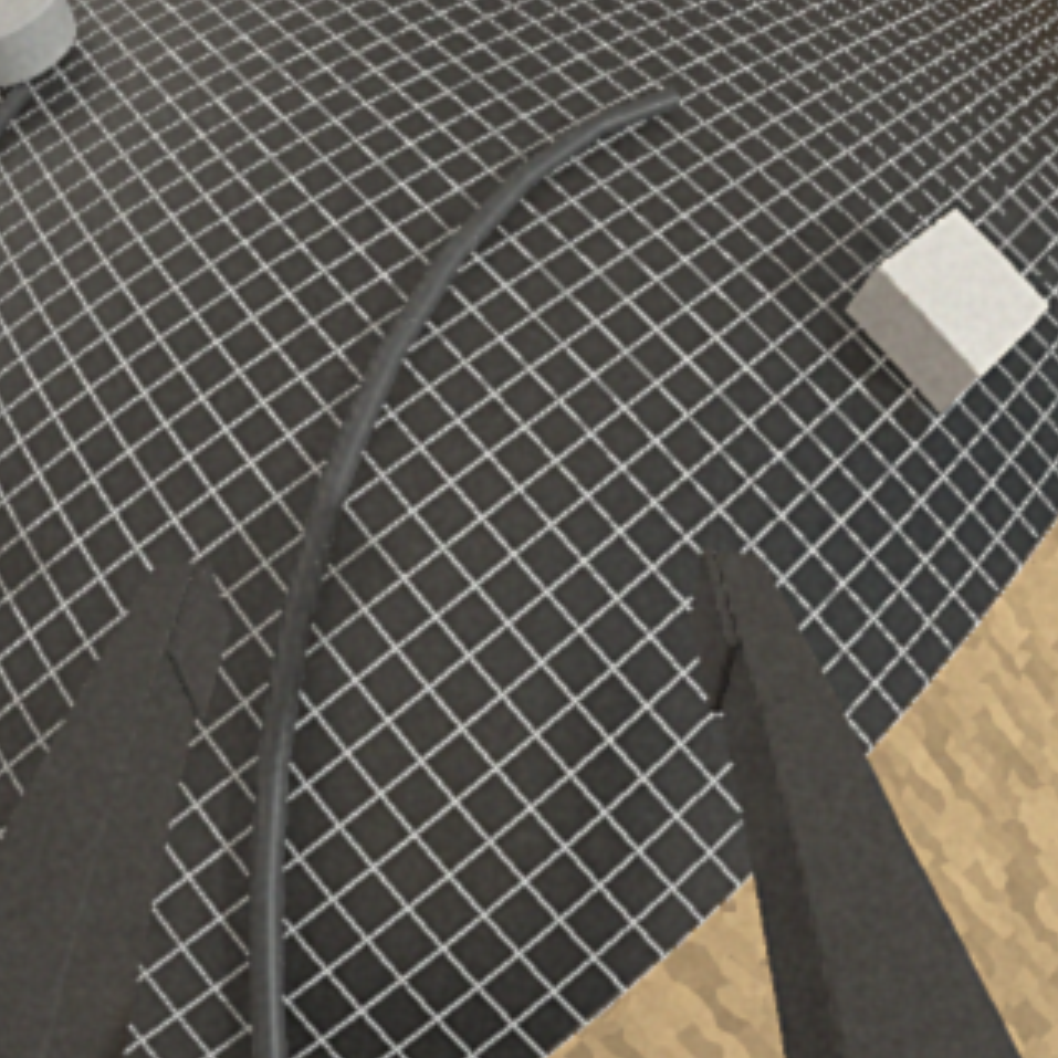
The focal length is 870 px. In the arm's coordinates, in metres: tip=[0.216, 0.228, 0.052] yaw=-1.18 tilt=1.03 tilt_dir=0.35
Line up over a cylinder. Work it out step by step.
Cylinder: pixel (14, 28)
Going straight down, the gripper lands at: (453, 647)
Offset right in the picture ≈ -0.132 m
Offset up in the picture ≈ 0.170 m
Picture right, in the arm's axes = (cos(yaw), sin(yaw)) = (cos(-1.18), sin(-1.18)) = (0.381, -0.925)
Picture up, in the arm's axes = (-sin(yaw), cos(yaw)) = (0.925, 0.381)
Move = offset right · picture right + offset up · picture up = -0.132 · (0.381, -0.925) + 0.170 · (0.925, 0.381) = (0.107, 0.187) m
Goal = tip + move = (0.216, 0.228) + (0.107, 0.187) = (0.323, 0.415) m
Distance to move = √(0.107² + 0.187²) = 0.215 m
Lined up already (within 0.02 m)? 0.215 ≥ 0.02, so no
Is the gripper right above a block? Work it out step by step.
Block: pixel (946, 306)
Going straight down, the gripper lands at: (453, 647)
Offset right in the picture ≈ 0.113 m
Offset up in the picture ≈ 0.071 m
Picture right, in the arm's axes = (cos(yaw), sin(yaw)) = (cos(-1.18), sin(-1.18)) = (0.381, -0.925)
Picture up, in the arm's axes = (-sin(yaw), cos(yaw)) = (0.925, 0.381)
Move = offset right · picture right + offset up · picture up = 0.113 · (0.381, -0.925) + 0.071 · (0.925, 0.381) = (0.109, -0.077) m
Goal = tip + move = (0.216, 0.228) + (0.109, -0.077) = (0.325, 0.151) m
Distance to move = √(0.109² + (-0.077)²) = 0.133 m
Lined up (within 0.02 m)? 0.133 ≥ 0.02, so no
